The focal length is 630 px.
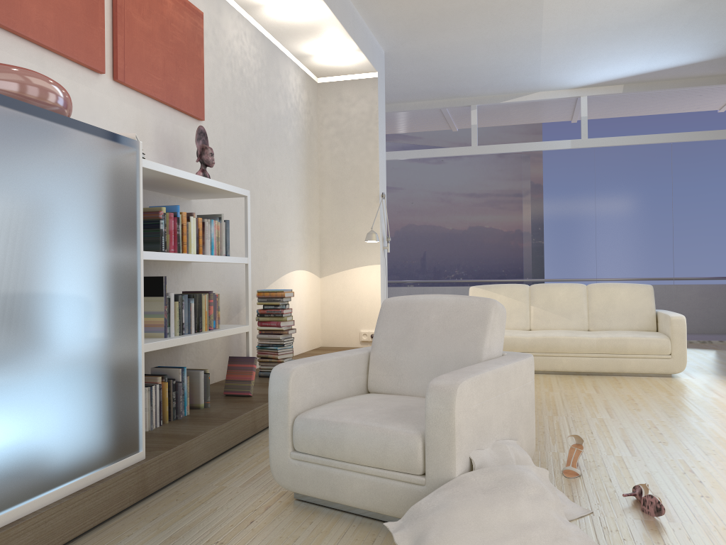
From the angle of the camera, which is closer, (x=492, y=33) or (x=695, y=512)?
(x=695, y=512)

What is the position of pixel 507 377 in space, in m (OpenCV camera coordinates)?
(0.61, 0.44, 2.62)

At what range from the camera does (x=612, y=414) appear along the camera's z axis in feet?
13.9

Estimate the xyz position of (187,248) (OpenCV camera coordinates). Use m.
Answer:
(-1.03, -0.14, 3.70)

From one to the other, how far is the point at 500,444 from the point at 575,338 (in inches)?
147

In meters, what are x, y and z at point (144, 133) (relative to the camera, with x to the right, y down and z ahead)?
(-1.37, -0.87, 3.94)

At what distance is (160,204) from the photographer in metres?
4.11

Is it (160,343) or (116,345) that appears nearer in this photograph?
(116,345)

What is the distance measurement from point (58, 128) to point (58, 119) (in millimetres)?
34

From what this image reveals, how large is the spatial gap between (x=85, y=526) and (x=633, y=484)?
2.31 metres

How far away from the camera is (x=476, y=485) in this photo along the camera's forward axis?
219 cm

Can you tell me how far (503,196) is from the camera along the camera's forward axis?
1558cm

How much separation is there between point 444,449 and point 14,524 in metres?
1.45

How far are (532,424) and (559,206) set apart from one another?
6.66 meters

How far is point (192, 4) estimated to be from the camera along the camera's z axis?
176 inches

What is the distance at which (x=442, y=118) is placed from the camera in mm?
10184

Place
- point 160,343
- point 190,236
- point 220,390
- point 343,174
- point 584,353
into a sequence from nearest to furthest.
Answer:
point 160,343 < point 190,236 < point 220,390 < point 584,353 < point 343,174

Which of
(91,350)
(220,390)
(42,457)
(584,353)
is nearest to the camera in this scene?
(42,457)

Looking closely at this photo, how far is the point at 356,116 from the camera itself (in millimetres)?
7083

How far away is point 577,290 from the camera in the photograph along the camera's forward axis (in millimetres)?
6556

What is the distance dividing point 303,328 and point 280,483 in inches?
155

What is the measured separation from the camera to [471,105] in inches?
366

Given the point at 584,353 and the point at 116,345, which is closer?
the point at 116,345
